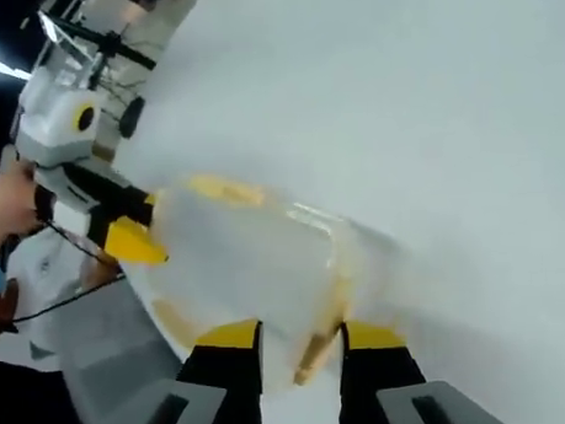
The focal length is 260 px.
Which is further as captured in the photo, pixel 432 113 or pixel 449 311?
pixel 432 113

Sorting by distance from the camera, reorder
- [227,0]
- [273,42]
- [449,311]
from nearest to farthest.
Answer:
1. [449,311]
2. [273,42]
3. [227,0]

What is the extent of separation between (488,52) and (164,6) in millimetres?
5210

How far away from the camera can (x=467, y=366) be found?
0.122m

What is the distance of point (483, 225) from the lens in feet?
0.440

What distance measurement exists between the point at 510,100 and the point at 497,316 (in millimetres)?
157

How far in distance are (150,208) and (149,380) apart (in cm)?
23.0

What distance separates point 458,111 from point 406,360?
0.174m

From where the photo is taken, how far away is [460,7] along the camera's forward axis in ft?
0.482

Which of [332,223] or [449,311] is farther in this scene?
[332,223]

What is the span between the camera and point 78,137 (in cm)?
17.4

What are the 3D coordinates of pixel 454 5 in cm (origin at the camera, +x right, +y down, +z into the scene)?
(16.6, -20.3, 15.1)

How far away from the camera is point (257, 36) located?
11.89 inches

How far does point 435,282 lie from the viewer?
14.9 cm

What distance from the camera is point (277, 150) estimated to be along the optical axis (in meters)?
0.242

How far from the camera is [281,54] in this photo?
0.874ft

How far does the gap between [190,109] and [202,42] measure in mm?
173

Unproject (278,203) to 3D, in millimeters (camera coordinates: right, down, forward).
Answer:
(-3, -7, 220)

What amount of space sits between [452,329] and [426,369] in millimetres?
35

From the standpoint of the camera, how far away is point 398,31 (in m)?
0.185

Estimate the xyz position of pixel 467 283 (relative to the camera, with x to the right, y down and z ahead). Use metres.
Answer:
(0.120, 0.049, 0.135)

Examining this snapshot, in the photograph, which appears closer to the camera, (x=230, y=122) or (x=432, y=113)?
(x=432, y=113)

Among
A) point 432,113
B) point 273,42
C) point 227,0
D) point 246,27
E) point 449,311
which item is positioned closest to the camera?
point 449,311
